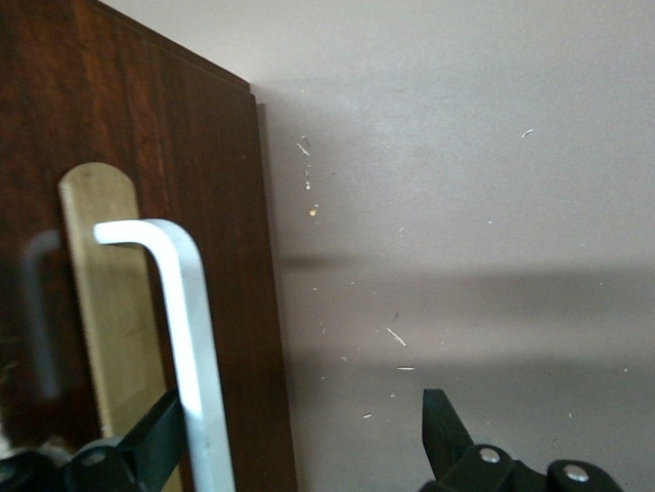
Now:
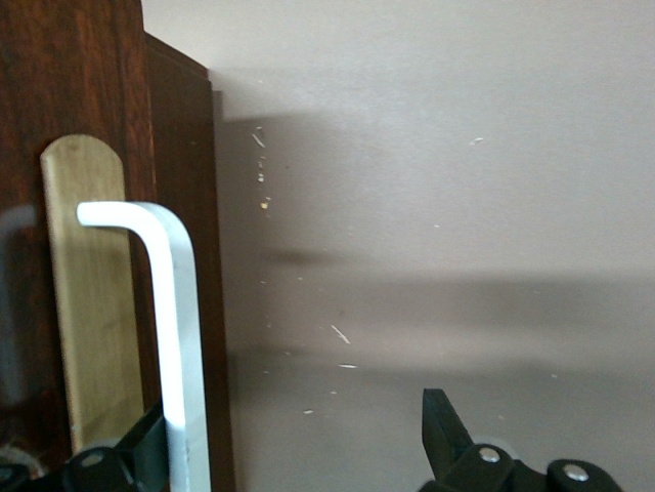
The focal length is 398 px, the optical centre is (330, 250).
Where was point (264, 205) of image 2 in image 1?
[313, 212]
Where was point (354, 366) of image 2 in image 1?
[412, 368]
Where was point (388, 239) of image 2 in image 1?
[440, 238]
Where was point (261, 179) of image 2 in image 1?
[308, 187]
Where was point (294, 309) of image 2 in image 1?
[348, 313]
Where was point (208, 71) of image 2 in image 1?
[250, 85]
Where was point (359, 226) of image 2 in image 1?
[410, 227]
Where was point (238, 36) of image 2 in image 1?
[278, 49]
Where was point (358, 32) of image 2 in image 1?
[398, 34]
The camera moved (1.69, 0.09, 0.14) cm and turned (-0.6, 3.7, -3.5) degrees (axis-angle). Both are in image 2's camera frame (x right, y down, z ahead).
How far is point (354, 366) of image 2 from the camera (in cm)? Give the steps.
In image 1: (412, 368)
Lens distortion: small
With the camera's turn undone = (412, 368) rotated by (0.6, -3.7, 3.5) degrees = (378, 366)
Shift in x = 378 - 354 = 24 px
Pixels from centre = 378 - 330 = 48 px
Depth = (focal length * move right - pixels from centre * move ahead) / shift = (398 * 1.69 - 48 * 0.14) / 24 = (672.62 - 6.72) / 24 = 665.9 / 24 = 27.7 cm
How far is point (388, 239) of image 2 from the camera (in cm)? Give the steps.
In image 1: (440, 238)
Lens distortion: small
With the camera's turn undone = (440, 238) rotated by (0.6, -3.7, 3.5) degrees = (413, 240)
Shift in x = 413 - 388 = 25 px
Pixels from centre = 413 - 330 = 83 px
Depth = (focal length * move right - pixels from centre * move ahead) / shift = (398 * 1.69 - 83 * 0.14) / 25 = (672.62 - 11.62) / 25 = 661 / 25 = 26.4 cm
